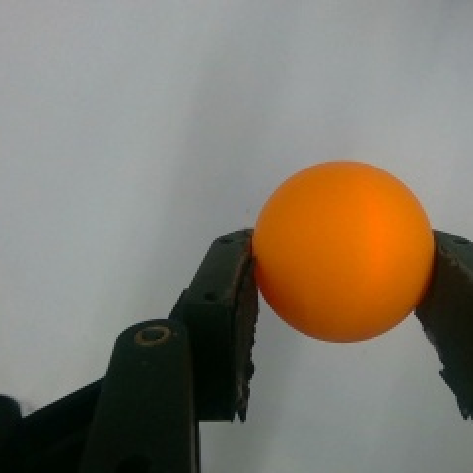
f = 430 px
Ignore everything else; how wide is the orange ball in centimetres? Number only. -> 3.4
